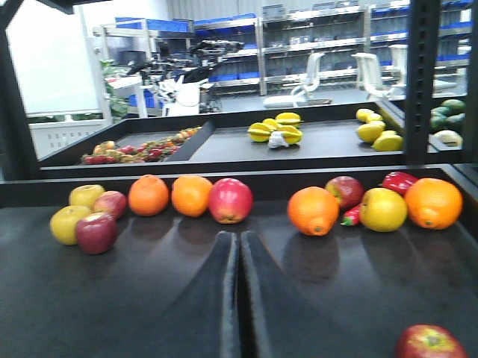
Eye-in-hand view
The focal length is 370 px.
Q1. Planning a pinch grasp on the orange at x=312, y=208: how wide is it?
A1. 9.4 cm

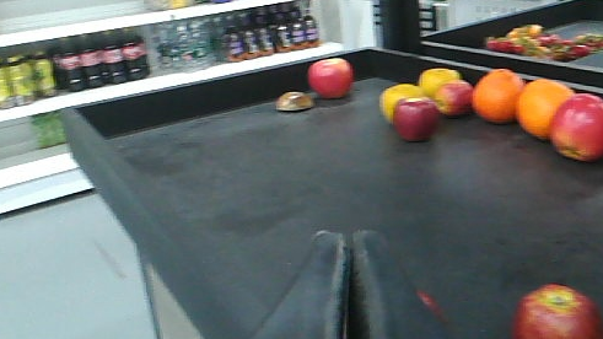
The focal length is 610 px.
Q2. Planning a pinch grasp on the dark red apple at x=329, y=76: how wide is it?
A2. 9.5 cm

